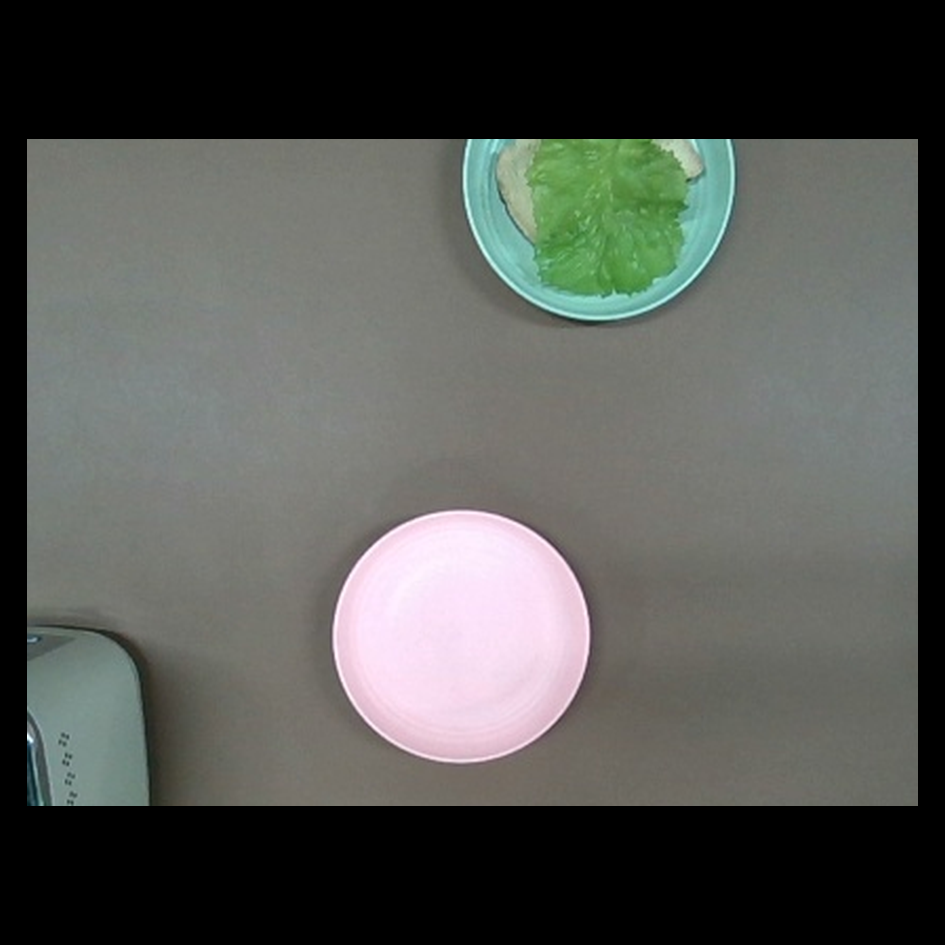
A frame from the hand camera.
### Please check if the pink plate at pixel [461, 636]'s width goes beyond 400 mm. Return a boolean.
False

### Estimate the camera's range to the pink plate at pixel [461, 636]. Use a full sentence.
The depth of the pink plate at pixel [461, 636] is 655 mm.

